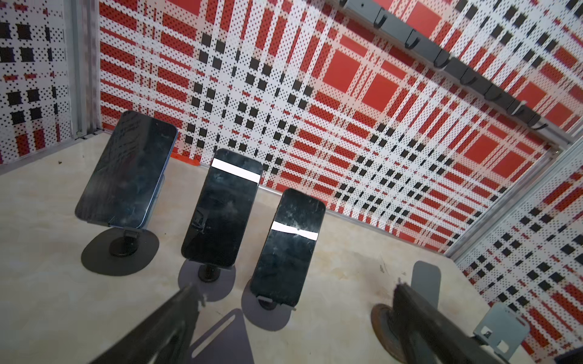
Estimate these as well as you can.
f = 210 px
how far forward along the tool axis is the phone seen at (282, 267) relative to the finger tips Roughly 14.4 centimeters
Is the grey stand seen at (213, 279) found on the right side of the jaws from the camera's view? No
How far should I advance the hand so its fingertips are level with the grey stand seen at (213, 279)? Roughly 16.0 centimeters
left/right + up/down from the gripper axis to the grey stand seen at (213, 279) 12.5 centimeters left and 18.4 centimeters down
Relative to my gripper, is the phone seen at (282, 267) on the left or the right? Left
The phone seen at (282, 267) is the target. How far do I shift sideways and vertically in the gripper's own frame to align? 1.6 centimeters left and 14.3 centimeters down
